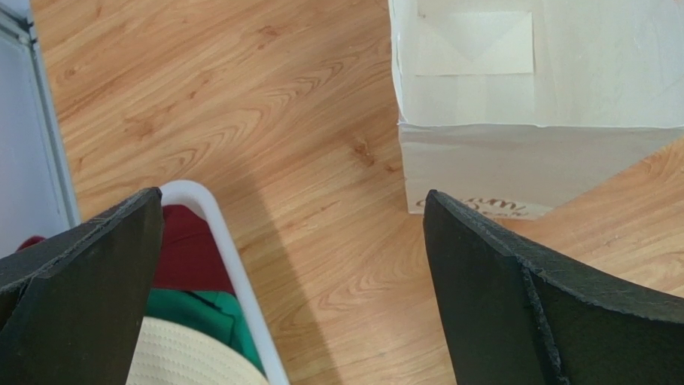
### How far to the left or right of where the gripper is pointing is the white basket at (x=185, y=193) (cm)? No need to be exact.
9 cm left

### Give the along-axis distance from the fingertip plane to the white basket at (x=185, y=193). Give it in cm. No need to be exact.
15 cm

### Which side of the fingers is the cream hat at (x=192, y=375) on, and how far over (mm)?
70 mm left

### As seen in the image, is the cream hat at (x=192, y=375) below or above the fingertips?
Below

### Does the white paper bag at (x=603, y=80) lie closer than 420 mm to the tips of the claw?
Yes

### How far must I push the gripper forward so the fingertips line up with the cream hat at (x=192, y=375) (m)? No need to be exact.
0.01 m

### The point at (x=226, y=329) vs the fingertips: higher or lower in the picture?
Lower

